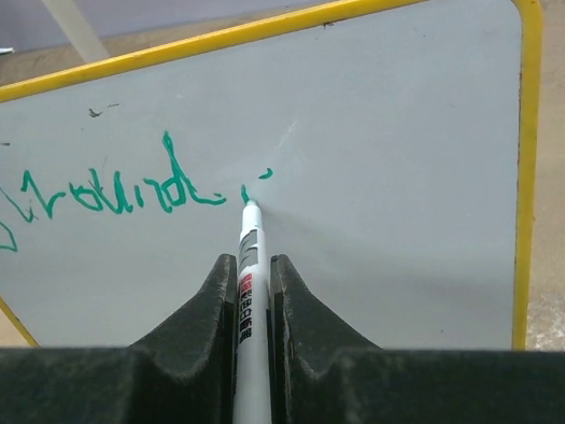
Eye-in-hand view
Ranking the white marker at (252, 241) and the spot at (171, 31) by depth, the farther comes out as the spot at (171, 31).
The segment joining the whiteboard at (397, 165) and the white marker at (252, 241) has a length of 2.4 inches.
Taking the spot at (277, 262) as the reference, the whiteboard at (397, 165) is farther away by 1.4 inches.
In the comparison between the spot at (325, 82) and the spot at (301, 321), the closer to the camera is the spot at (301, 321).
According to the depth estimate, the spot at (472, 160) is 6.7 inches from the camera.
